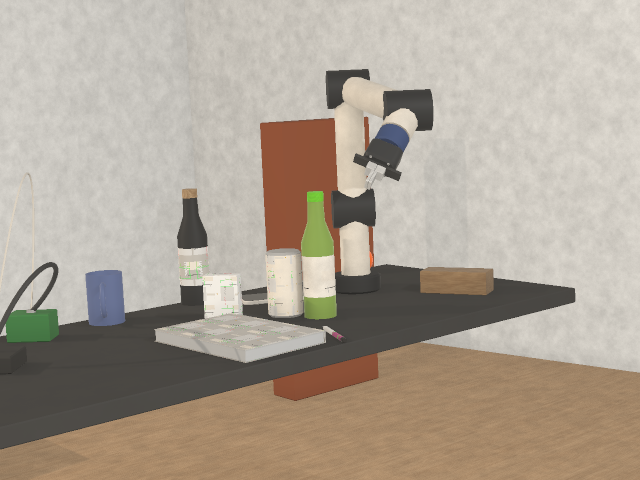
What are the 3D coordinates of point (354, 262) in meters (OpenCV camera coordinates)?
(0.071, 0.046, 2.272)

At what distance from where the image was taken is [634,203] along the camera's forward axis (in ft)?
13.935

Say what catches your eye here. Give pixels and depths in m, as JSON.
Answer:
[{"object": "block", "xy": [457, 280], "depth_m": 2.206}, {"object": "can", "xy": [284, 283], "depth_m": 2.042}]

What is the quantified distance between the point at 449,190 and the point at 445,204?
66mm

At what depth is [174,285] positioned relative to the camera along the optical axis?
5765 millimetres

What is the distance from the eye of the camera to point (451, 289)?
221.4 centimetres

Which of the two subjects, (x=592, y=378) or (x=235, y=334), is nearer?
(x=235, y=334)

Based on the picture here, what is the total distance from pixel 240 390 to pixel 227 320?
7.937 ft

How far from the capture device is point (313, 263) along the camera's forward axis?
6.622 ft

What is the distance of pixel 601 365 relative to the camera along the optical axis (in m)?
4.428

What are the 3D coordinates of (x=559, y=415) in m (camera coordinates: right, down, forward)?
(0.823, 0.603, 3.818)

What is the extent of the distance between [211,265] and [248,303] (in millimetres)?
3668

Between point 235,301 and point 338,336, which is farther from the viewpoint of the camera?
point 235,301

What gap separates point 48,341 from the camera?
194.3 centimetres

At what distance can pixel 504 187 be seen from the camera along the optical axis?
461.4 cm

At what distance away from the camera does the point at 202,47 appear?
567.0 cm

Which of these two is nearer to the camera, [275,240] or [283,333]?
[283,333]

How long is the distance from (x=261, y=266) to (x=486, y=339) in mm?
1338
